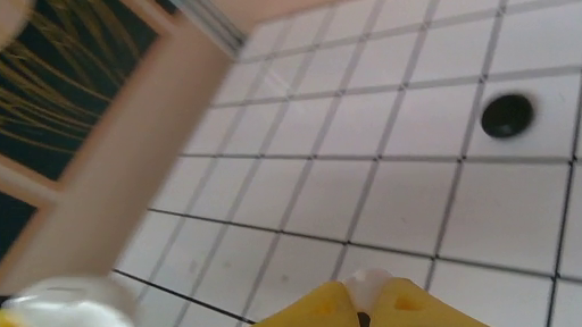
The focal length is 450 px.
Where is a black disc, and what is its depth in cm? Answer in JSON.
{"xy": [508, 115], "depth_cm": 41.1}
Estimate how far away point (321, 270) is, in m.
0.452
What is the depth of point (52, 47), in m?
0.679
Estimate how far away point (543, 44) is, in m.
0.457
